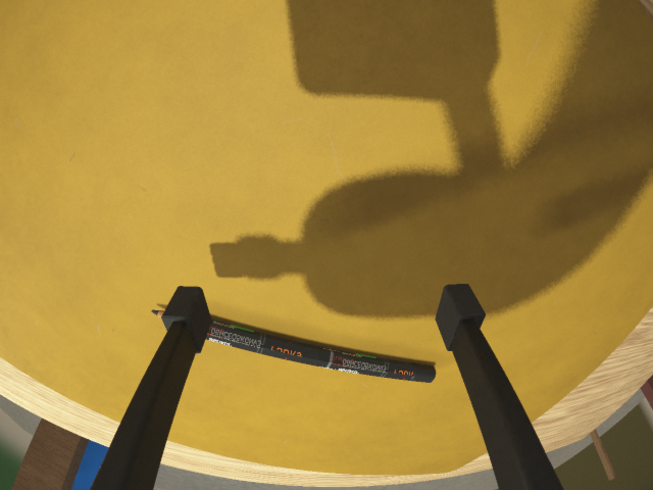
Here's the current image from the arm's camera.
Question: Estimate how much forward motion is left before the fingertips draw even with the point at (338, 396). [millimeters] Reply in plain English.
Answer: Along the tool axis, the point at (338, 396) sits beyond the tool tip by 28 mm.

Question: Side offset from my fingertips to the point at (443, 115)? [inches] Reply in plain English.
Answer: Seen from the wrist camera, the point at (443, 115) is offset from the fingertips by 1.5 in right.

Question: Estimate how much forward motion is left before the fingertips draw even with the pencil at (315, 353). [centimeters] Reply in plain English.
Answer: Along the gripper's pointing direction, the pencil at (315, 353) lies ahead of the fingertips by 2.0 cm.

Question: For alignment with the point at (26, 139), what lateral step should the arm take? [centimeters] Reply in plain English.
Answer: Measured left/right from the fingertips, the point at (26, 139) sits 12.8 cm left.

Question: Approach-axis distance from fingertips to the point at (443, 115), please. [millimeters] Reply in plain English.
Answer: The approach depth from the fingertips to the point at (443, 115) is about 24 mm.

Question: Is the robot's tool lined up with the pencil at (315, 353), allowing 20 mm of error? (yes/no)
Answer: no

